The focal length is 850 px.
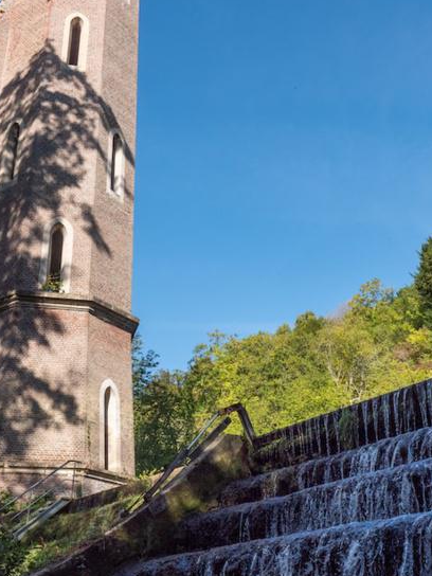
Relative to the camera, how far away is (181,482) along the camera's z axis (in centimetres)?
1234

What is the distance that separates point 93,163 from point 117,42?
14.2 ft

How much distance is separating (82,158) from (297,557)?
52.0ft

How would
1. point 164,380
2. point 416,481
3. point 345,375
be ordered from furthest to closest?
1. point 345,375
2. point 164,380
3. point 416,481

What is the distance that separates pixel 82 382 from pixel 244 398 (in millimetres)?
28992

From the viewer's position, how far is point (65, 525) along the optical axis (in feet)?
48.2

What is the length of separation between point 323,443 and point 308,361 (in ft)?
126

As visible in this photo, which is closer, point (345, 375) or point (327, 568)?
point (327, 568)

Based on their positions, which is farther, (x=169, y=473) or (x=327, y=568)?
(x=169, y=473)

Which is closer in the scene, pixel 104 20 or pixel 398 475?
pixel 398 475

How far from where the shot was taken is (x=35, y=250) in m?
20.8

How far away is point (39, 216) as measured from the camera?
2118 centimetres

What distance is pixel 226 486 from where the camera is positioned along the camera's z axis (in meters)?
13.0

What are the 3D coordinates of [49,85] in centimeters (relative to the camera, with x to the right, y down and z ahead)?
(-452, -550, 2264)

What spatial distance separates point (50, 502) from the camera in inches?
669

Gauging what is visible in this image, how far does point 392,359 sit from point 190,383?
17.6 metres

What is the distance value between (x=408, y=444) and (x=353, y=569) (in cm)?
357

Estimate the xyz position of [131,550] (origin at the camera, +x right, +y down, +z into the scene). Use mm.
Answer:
(-1111, 3432, 11366)

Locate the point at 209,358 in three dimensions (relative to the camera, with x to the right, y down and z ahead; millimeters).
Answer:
(-412, 4035, 49388)

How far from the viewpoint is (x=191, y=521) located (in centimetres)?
1164

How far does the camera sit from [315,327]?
213 ft

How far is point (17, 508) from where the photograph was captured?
16.9m

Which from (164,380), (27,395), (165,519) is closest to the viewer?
(165,519)
